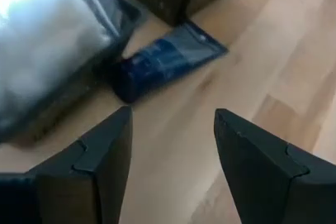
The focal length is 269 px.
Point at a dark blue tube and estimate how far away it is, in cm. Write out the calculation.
Pixel: (164, 63)
Endpoints: (154, 41), (175, 79)
Size in the image = √((175 − 154)² + (79 − 41)²) = 43 px
Real size ≈ 3.1 cm
Distance from the camera = focal length × real size / size in the image = 269 × 3.1 / 43 = 19.4 cm
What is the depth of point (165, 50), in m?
0.188
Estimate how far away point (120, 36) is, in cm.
15.4
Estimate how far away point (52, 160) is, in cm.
6.5
